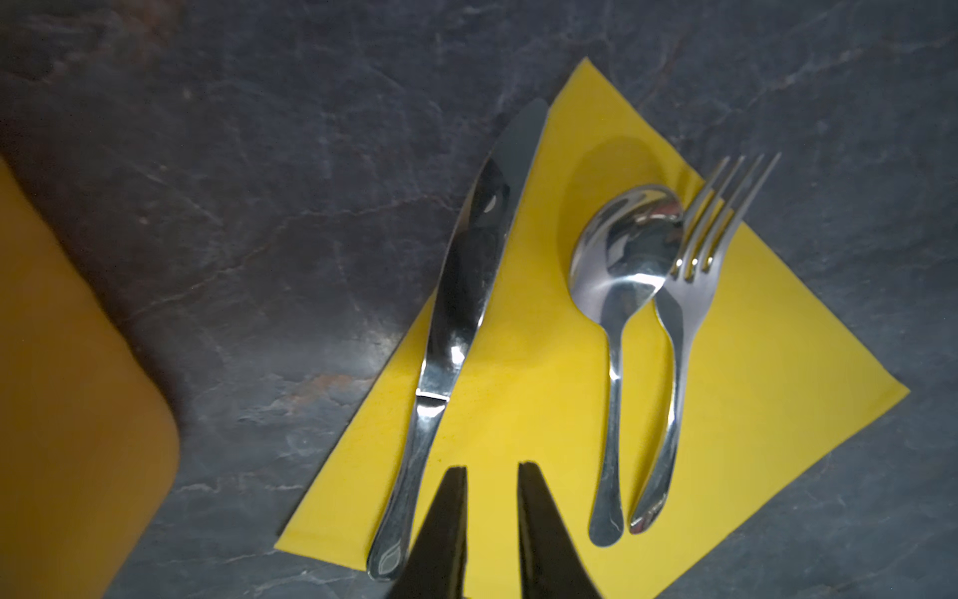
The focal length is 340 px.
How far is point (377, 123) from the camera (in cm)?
8.8
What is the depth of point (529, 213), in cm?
10.1
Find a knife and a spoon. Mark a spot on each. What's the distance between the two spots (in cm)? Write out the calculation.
Knife: pixel (474, 254), depth ≈ 10.3 cm
Spoon: pixel (630, 240), depth ≈ 9.5 cm
Gap across the image ≈ 4.4 cm
Depth gap = 10.3 - 9.5 = 0.8 cm
Total distance = sqrt(gap across the image^2 + depth gap^2) = sqrt(4.4^2 + 0.8^2) = 4.5 cm
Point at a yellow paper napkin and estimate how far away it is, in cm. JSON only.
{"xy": [790, 385], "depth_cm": 14.3}
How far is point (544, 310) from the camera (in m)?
0.114
